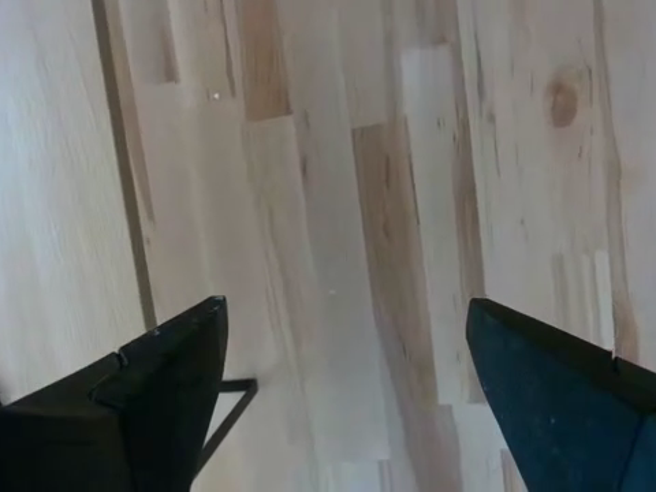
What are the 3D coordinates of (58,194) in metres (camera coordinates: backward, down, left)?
(-0.233, -0.028, 0.146)

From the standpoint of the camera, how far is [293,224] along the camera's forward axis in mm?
365

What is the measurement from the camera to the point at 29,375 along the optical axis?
0.249 meters

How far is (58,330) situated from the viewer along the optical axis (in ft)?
0.795

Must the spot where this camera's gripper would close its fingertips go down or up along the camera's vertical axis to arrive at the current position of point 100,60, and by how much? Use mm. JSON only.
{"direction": "up", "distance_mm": 115}

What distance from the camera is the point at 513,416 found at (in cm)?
9.0

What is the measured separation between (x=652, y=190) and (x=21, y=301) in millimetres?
420

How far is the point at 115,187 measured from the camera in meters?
0.227

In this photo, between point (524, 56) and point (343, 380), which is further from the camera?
point (343, 380)

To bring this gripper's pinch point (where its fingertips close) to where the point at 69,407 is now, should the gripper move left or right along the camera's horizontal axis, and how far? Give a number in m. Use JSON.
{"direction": "left", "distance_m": 0.040}

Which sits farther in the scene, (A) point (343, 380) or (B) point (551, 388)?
(A) point (343, 380)

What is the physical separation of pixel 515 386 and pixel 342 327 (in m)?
0.285

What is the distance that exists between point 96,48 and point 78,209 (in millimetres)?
84

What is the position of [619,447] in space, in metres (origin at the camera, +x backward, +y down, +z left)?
(-0.063, 0.028, -0.041)

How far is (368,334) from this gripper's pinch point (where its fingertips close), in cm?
26.3

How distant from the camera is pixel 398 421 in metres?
0.371

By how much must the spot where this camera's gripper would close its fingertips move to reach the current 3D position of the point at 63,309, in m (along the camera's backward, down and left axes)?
(-0.131, 0.016, 0.154)

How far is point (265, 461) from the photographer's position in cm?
39.4

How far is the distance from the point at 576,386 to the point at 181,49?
1.245ft

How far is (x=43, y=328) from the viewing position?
244 mm

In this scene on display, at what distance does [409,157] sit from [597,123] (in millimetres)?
133

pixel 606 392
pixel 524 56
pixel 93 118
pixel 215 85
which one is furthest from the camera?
pixel 215 85

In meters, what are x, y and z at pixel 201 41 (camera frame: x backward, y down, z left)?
(-0.358, -0.167, 0.104)

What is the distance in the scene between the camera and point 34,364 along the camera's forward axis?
0.247 m

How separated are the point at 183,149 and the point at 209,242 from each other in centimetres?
8.2

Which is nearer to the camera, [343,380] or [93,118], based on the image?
[93,118]

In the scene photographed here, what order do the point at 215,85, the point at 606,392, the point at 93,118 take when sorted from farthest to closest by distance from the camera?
the point at 215,85
the point at 93,118
the point at 606,392
